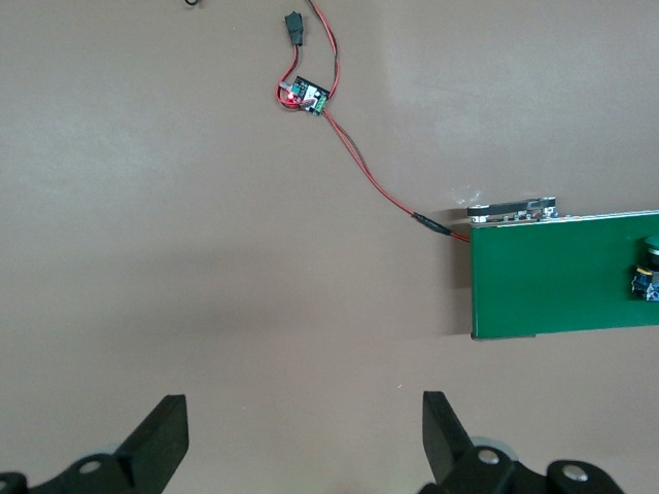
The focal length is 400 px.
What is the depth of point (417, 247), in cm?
57.5
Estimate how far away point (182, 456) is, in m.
0.145
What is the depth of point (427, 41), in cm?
52.2
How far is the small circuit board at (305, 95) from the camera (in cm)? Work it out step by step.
Real size ≈ 5.2 cm
Opposite edges: (289, 87), (324, 104)
Apparent size = √((324 − 289)² + (104 − 87)²) = 39 px
Depth = focal length × real size ÷ apparent size = 400 × 5.2 ÷ 39 = 53.3 cm
